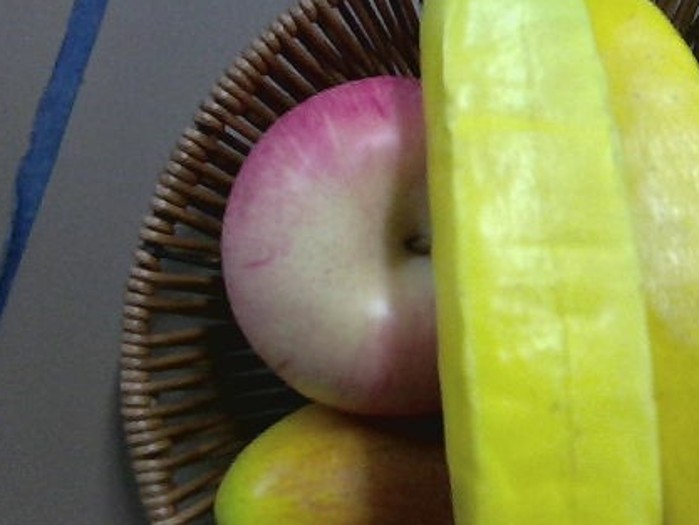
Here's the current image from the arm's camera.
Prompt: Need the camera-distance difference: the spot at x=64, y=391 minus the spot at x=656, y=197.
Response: 99 millimeters

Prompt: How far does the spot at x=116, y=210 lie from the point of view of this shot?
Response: 243 millimeters

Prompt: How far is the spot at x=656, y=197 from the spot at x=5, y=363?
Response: 194 millimeters

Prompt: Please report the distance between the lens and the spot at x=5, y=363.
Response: 243 millimeters

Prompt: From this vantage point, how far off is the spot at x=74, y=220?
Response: 243 millimeters

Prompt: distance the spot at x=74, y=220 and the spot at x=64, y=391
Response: 51 millimeters

